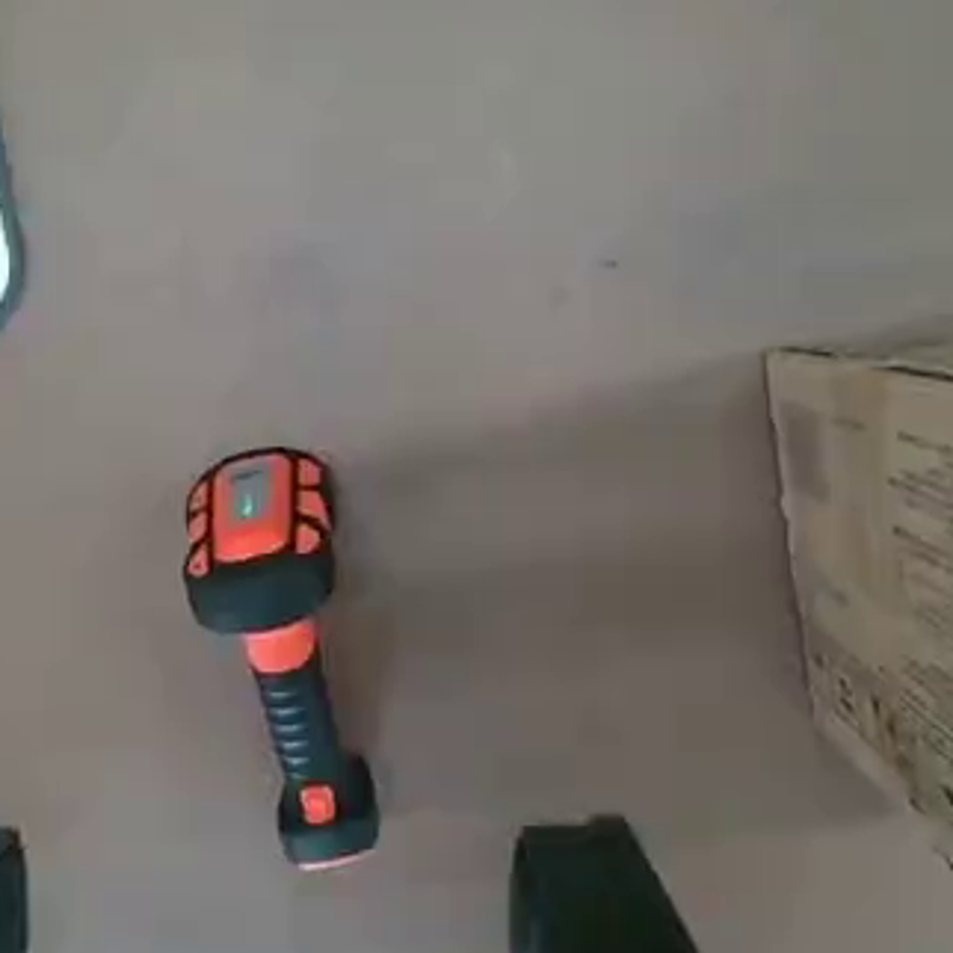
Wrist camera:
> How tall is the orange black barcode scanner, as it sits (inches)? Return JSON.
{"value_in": 3.9}
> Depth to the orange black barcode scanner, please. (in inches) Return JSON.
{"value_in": 19.8}
